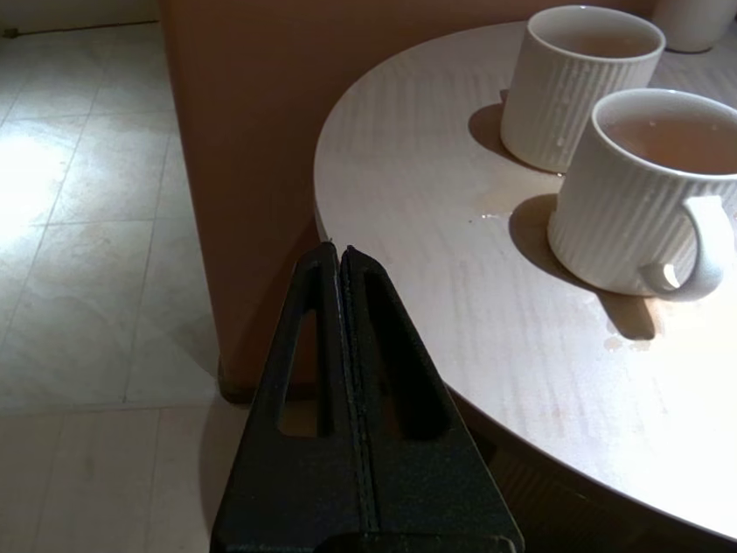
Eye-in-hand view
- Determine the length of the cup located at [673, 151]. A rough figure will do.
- Approx. 12 centimeters
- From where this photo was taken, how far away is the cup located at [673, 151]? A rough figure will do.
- Approx. 35 centimeters
